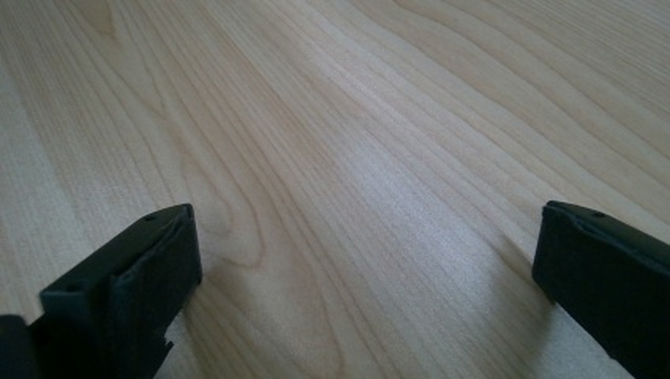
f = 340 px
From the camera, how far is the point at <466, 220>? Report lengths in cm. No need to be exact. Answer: Roughly 10 cm.
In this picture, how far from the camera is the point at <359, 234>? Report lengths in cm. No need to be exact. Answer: Depth: 10 cm.
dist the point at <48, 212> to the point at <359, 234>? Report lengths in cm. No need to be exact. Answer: About 9 cm, straight-line.
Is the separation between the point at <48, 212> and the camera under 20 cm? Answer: Yes.
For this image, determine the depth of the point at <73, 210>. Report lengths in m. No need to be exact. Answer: I'd say 0.10 m.
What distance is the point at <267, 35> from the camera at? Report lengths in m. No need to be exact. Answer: 0.14 m or so.
